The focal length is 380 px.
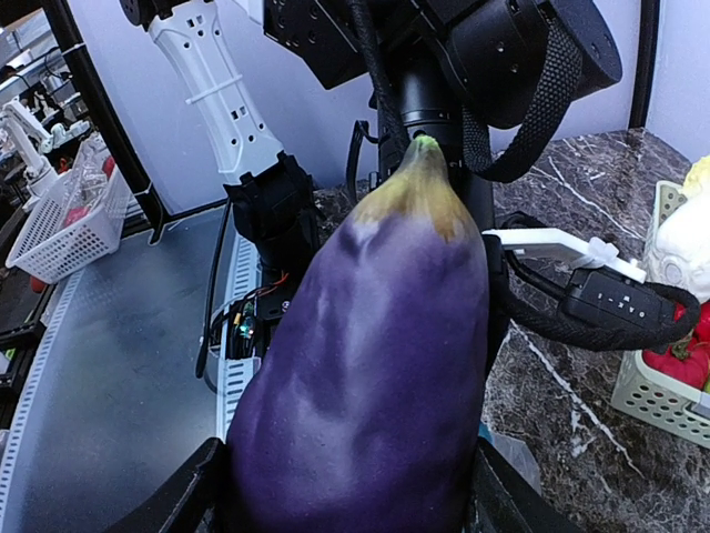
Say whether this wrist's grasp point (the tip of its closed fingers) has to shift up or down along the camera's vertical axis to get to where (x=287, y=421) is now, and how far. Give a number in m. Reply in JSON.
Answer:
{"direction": "up", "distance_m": 0.020}

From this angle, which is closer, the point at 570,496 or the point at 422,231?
the point at 422,231

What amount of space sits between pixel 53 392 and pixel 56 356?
0.235 ft

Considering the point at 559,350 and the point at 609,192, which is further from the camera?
the point at 609,192

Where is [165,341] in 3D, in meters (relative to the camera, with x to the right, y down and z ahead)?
(-0.226, 0.094, 0.440)

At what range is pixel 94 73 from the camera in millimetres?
453

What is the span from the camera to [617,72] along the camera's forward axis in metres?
0.10

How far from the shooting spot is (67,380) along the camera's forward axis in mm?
423

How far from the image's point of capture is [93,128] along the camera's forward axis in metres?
0.85

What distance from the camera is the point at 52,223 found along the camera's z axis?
67.3 cm

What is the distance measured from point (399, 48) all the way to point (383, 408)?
16.0 centimetres

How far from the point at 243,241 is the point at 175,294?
129 millimetres

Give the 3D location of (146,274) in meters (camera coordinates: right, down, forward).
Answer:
(-0.315, 0.012, 0.551)

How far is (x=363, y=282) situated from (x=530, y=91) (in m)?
0.11

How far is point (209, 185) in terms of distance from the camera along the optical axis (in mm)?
639

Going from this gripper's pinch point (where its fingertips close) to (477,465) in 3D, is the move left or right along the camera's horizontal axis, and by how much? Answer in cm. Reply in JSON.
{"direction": "right", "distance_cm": 3.2}

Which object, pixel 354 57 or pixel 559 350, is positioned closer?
pixel 354 57

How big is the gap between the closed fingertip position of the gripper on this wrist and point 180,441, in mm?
322

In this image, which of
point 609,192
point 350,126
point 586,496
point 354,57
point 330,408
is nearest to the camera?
point 330,408

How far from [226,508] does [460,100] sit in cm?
16.4

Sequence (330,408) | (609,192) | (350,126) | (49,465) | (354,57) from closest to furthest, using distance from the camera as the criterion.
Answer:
(330,408) < (354,57) < (49,465) < (609,192) < (350,126)

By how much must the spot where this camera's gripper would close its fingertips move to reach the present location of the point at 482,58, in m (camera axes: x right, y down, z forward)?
(0.051, -0.131, 0.029)

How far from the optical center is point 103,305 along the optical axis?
1.710 feet

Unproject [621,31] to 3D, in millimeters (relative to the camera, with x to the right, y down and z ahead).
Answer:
(546, -464, 509)

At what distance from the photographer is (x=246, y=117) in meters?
0.35

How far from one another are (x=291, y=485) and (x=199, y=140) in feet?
2.02

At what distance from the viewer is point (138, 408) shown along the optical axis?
1.229 feet
